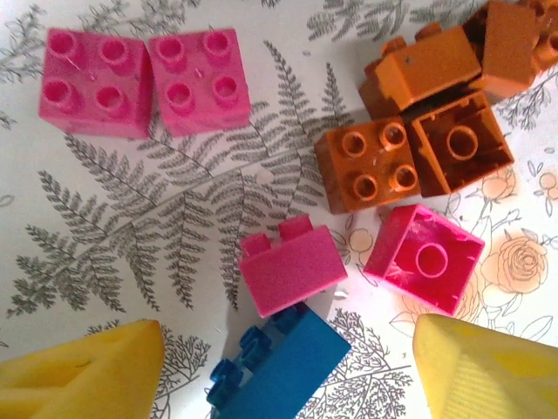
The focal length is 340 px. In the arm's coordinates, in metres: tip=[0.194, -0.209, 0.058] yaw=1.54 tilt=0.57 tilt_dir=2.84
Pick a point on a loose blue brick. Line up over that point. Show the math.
Loose blue brick: pixel (279, 371)
Spot straight below the gripper: (279, 320)
Error right in the picture ~ -0.001 m
Error up in the picture ~ -0.015 m
Picture right, in the arm's axes = (cos(yaw), sin(yaw)) = (cos(1.54), sin(1.54)) = (0.031, 1.000)
Picture up, in the arm's axes = (-sin(yaw), cos(yaw)) = (-1.000, 0.031)
Move = error right * picture right + error up * picture up = -0.001 * (0.031, 1.000) + (-0.015) * (-1.000, 0.031) = (0.015, -0.001) m
New position = tip + move = (0.194, -0.209) + (0.015, -0.001) = (0.209, -0.210) m
Distance to move = sqrt(0.015**2 + (-0.001)**2) = 0.015 m
Already lined up (within 0.02 m)? 0.015 < 0.02, so yes
